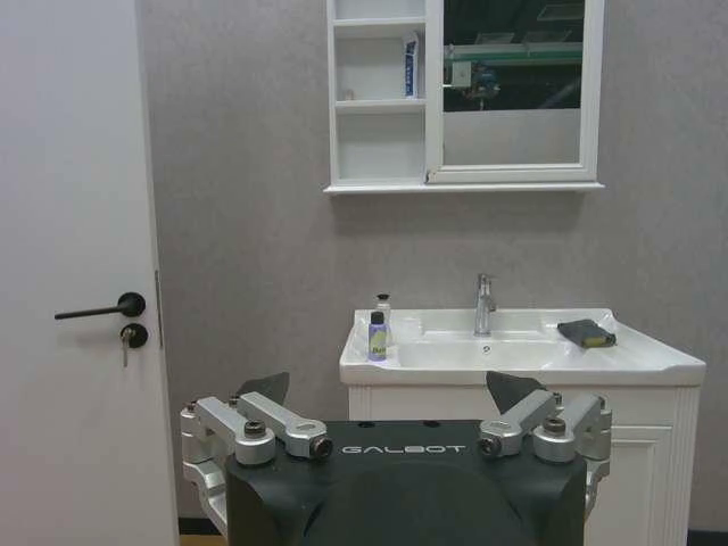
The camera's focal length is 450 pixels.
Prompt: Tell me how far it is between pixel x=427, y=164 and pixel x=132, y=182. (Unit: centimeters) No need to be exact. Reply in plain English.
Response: Straight-line distance, pixel x=427, y=164 to pixel x=132, y=182: 73 centimeters.

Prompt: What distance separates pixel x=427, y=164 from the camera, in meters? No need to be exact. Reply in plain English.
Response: The z-distance from the camera to pixel x=427, y=164 is 1.22 meters.

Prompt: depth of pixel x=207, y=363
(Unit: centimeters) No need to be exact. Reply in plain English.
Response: From the lens, pixel x=207, y=363 is about 144 centimeters away.

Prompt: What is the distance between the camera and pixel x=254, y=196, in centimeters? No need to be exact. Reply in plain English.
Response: The camera sees pixel x=254, y=196 at a depth of 136 centimeters.

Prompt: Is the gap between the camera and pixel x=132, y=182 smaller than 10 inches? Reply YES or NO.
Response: NO

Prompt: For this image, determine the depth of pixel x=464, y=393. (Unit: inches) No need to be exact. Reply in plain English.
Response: In camera coordinates, pixel x=464, y=393 has a depth of 38 inches.

